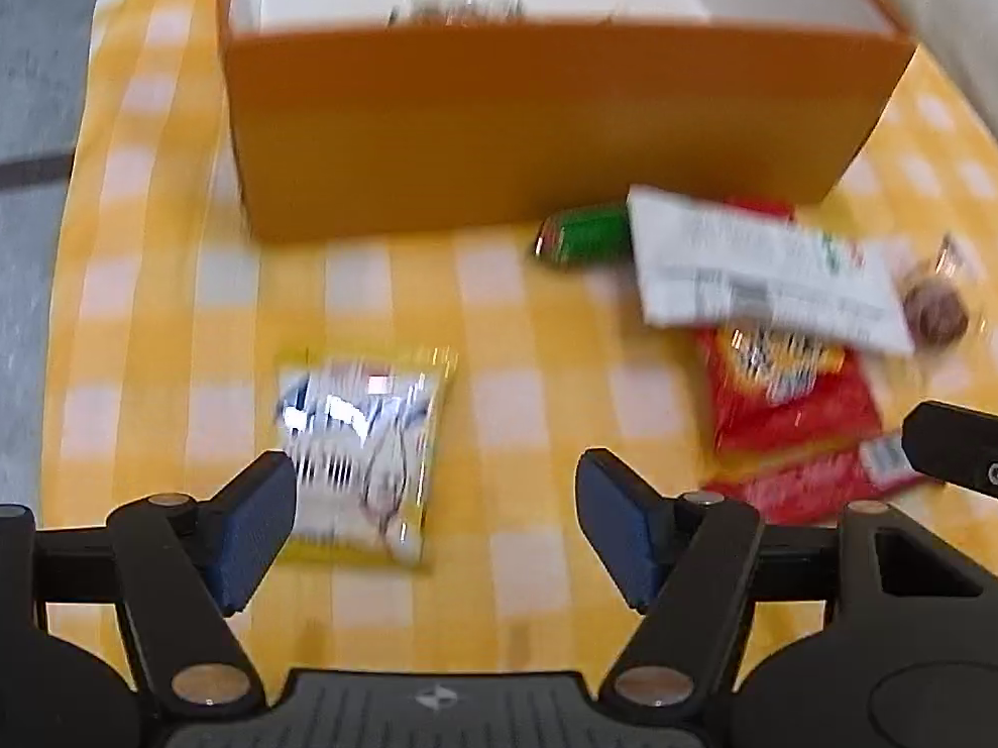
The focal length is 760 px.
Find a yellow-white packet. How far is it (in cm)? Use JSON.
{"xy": [366, 451], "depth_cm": 25.5}
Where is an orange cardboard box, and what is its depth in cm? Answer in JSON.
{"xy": [533, 128], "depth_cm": 28.4}
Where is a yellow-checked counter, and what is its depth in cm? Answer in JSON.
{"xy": [149, 320], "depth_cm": 29.5}
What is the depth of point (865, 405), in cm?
27.9
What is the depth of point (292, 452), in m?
0.254
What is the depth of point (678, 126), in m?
0.293
